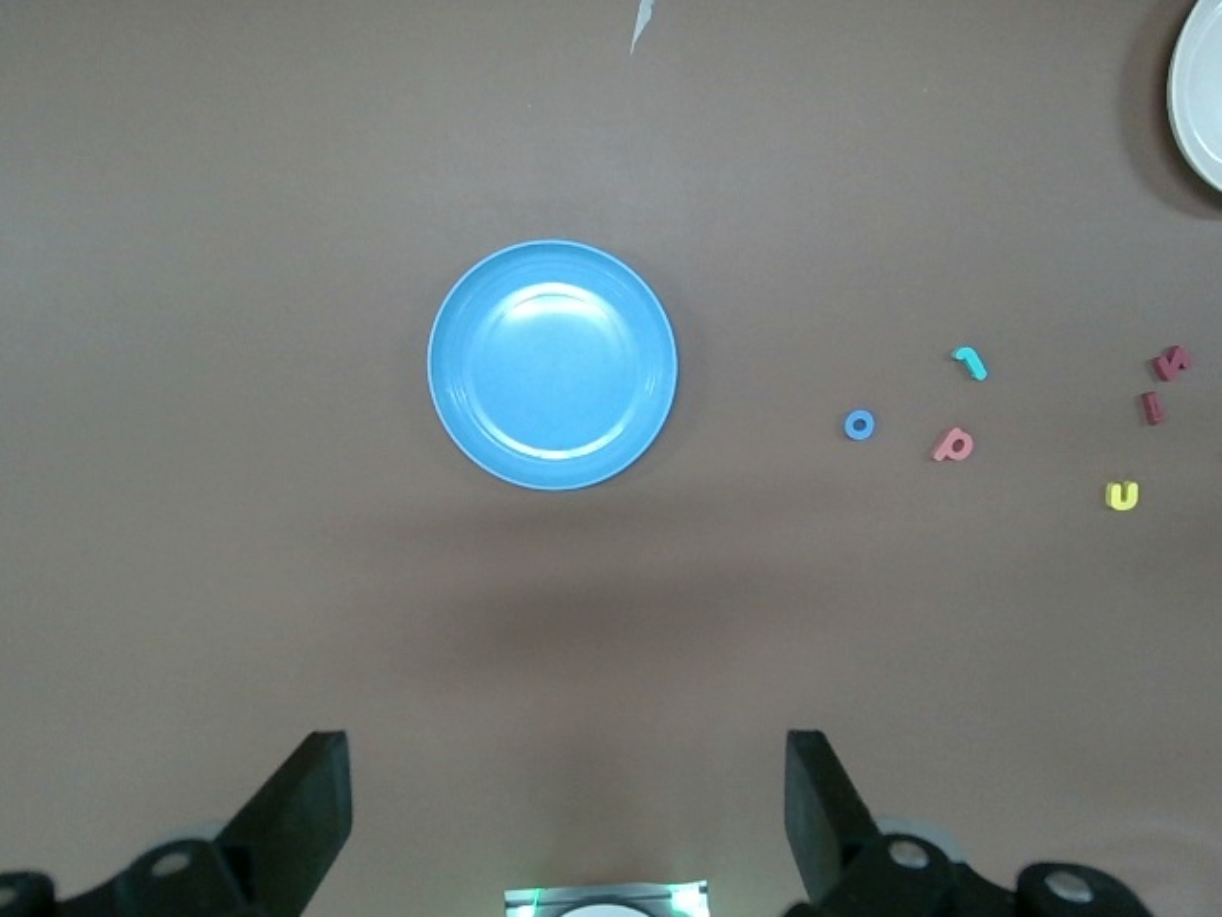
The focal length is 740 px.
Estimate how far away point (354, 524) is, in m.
0.633
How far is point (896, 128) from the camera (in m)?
0.580
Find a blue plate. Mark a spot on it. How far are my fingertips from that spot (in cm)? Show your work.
Where the fingertips would meet: at (570, 746), depth ≈ 16.4 cm
Blue plate: at (554, 363), depth ≈ 60.5 cm
Ahead = object depth - fingertip depth = 60.5 - 16.4 = 44.1 cm
Right of the fingertips ≈ -4.1 cm
Down from the fingertips ≈ -14.6 cm
Distance = √(ahead² + right² + down²) = √(44.1² + (-4.1)² + (-14.6)²) = 46.6 cm
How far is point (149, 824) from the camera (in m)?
0.682
